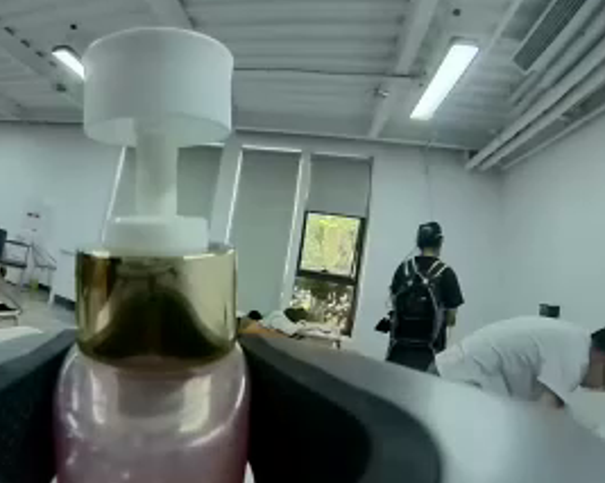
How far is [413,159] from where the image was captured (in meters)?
4.08

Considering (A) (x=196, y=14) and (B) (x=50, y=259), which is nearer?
(A) (x=196, y=14)

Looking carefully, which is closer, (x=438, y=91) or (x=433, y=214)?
(x=438, y=91)

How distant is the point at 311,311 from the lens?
419.6 centimetres

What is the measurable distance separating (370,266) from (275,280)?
1069mm

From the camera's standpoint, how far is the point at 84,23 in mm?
2040

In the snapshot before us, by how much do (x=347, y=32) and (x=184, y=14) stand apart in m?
1.22

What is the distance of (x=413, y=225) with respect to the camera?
4.04 m

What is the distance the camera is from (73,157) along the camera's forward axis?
4024 millimetres

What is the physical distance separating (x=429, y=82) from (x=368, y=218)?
1.85 meters

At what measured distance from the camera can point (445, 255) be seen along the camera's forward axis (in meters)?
3.98

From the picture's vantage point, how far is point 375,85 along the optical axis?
3059mm

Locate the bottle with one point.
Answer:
(146,468)

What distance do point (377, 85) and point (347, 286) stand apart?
7.272ft

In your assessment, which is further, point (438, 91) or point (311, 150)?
point (311, 150)

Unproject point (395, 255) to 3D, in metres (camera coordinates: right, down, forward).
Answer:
(1.023, 0.158, 4.034)

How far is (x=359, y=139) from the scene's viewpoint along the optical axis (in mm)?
4122

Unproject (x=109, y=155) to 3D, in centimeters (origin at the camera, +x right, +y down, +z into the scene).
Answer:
(-258.7, -115.1, 406.3)
